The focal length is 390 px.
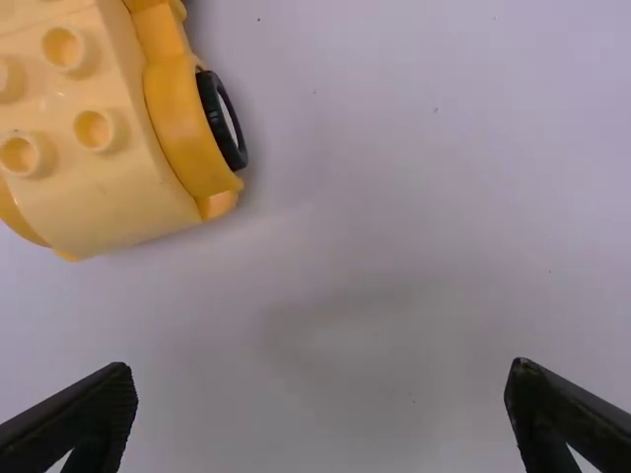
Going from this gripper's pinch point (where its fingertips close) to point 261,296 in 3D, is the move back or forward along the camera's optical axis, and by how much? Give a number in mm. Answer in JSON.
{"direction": "forward", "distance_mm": 29}

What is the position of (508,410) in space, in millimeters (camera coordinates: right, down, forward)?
(47, 42, 94)

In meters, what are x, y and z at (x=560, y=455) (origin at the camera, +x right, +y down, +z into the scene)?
(0.051, 0.045, 0.080)

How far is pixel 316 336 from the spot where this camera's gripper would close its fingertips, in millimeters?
31

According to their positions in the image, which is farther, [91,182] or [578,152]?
[578,152]

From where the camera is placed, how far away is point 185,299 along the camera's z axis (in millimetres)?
124

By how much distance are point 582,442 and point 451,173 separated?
0.076m

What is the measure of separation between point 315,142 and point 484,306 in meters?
0.075

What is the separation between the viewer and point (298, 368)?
0.417 feet

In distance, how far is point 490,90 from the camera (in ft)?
0.377

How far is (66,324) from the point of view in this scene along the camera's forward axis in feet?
0.410

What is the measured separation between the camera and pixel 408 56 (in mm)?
113

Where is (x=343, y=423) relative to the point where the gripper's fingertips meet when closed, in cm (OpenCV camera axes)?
(0.8, 2.7, 3.5)

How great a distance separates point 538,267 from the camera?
0.123m

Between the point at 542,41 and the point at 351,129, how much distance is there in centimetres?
6.2

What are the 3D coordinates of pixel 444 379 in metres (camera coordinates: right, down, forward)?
(0.042, 0.046, 0.128)

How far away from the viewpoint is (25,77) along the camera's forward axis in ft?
0.252

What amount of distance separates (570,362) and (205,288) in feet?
0.402

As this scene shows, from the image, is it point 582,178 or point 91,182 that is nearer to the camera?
point 91,182

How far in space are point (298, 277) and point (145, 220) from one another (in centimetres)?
5.0

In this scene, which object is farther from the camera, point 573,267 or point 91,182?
point 573,267

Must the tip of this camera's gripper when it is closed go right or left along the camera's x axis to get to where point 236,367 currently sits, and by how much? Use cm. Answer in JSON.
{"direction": "left", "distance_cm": 2.7}

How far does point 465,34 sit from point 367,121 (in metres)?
0.038

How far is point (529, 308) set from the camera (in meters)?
0.125

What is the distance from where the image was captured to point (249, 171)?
118 mm
